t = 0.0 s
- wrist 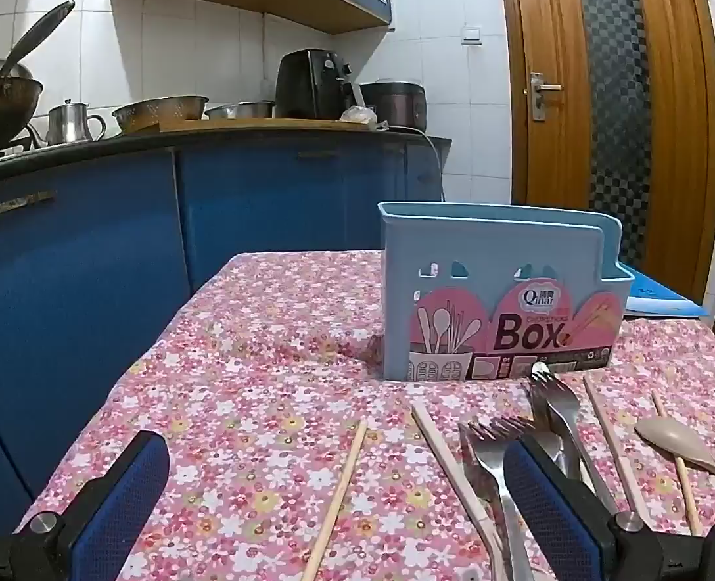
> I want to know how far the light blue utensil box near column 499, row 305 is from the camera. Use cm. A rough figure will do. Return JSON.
{"result_cm": 25}
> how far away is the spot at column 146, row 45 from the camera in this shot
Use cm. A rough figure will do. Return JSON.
{"result_cm": 90}
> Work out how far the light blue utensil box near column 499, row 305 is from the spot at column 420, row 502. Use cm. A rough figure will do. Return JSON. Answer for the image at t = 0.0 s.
{"result_cm": 13}
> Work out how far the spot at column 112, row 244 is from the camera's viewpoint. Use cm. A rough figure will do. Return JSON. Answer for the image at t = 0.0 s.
{"result_cm": 49}
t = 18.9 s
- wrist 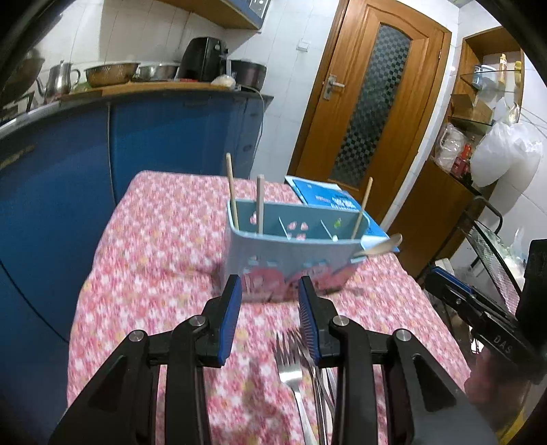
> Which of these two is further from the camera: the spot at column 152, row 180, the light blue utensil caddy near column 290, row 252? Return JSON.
{"result": "spot at column 152, row 180"}
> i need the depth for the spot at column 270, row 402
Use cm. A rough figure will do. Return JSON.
{"result_cm": 16}
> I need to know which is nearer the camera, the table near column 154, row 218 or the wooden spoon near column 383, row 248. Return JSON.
{"result": "wooden spoon"}
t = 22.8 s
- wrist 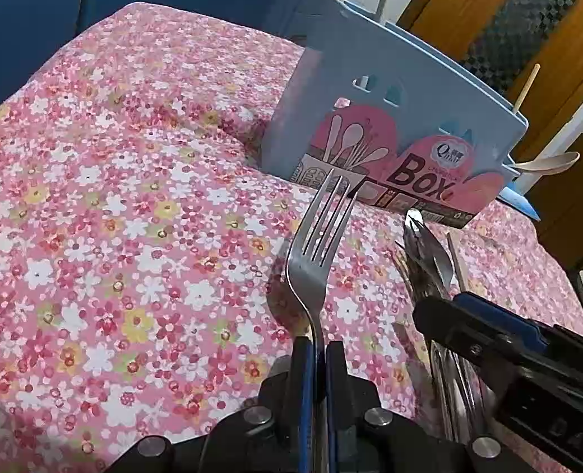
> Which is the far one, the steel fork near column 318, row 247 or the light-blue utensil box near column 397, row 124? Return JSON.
{"result": "light-blue utensil box"}
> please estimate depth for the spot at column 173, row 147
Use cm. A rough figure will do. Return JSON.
{"result_cm": 19}
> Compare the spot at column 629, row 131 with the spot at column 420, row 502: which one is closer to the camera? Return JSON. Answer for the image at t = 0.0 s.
{"result": "spot at column 420, row 502"}
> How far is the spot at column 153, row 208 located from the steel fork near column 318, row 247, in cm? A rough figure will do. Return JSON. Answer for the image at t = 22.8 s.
{"result_cm": 8}
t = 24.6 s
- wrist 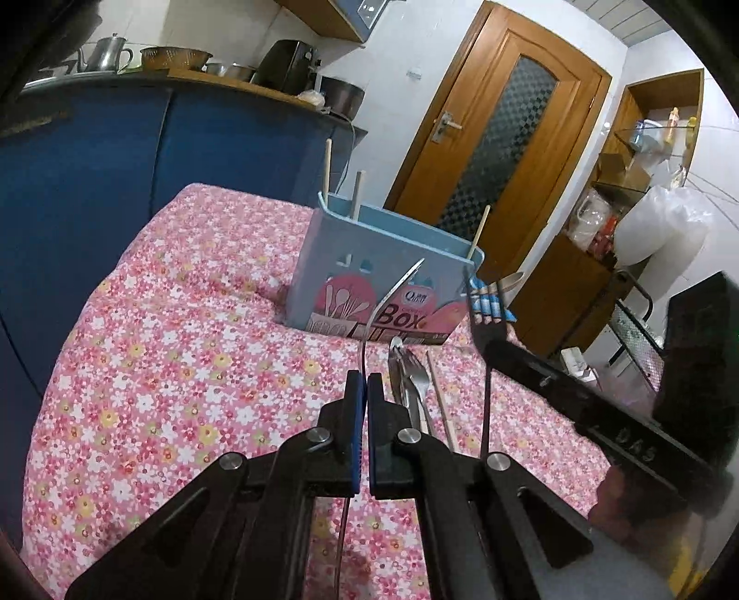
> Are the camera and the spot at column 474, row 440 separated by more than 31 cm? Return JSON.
{"result": false}
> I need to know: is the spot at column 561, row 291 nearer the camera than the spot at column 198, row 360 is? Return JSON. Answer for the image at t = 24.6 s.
{"result": false}
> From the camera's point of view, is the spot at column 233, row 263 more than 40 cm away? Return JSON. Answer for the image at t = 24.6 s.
{"result": false}
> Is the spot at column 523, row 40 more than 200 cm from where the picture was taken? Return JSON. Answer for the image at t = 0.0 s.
{"result": false}
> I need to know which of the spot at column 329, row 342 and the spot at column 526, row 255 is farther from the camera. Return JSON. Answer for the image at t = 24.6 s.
{"result": "spot at column 526, row 255"}
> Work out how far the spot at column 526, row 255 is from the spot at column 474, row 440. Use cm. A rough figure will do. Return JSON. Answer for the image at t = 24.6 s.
{"result_cm": 157}
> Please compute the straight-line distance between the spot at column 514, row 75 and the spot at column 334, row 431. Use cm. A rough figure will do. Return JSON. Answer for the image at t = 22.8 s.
{"result_cm": 160}
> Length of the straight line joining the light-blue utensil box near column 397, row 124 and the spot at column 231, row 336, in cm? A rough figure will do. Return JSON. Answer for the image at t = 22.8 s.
{"result_cm": 15}
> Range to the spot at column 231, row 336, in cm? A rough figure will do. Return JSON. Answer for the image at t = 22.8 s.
{"result_cm": 13}
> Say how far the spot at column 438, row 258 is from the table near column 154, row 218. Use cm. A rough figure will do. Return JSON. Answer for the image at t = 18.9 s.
{"result_cm": 80}
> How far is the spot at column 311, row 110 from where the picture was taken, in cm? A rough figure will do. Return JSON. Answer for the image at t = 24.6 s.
{"result_cm": 77}
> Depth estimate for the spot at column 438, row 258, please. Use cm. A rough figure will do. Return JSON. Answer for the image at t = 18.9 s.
{"result_cm": 53}
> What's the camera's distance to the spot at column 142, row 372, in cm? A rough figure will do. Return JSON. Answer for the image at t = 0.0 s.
{"result_cm": 27}
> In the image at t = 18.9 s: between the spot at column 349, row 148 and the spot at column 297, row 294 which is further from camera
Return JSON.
{"result": "spot at column 349, row 148"}
